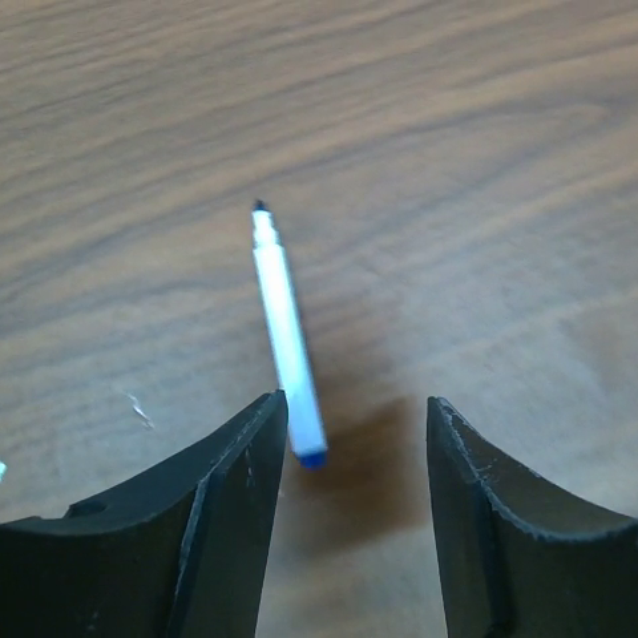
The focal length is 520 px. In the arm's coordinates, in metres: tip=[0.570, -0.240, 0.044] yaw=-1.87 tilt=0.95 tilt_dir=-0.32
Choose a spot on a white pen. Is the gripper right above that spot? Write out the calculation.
White pen: pixel (309, 441)
Spot straight below the gripper: (354, 404)
Offset right in the image ≈ -0.014 m
Offset up in the image ≈ -0.012 m
Image right, in the arm's axes = (cos(yaw), sin(yaw)) = (cos(-1.87), sin(-1.87)) = (-0.295, -0.956)
Image up, in the arm's axes = (-sin(yaw), cos(yaw)) = (0.956, -0.295)
Move = offset right × image right + offset up × image up = -0.014 × (-0.295, -0.956) + (-0.012) × (0.956, -0.295) = (-0.007, 0.017) m
New position = tip + move = (0.570, -0.240) + (-0.007, 0.017) = (0.563, -0.223) m
Length of the move = √((-0.007)² + 0.017²) = 0.018 m
Lined up (within 0.02 m)? 0.018 < 0.02, so yes
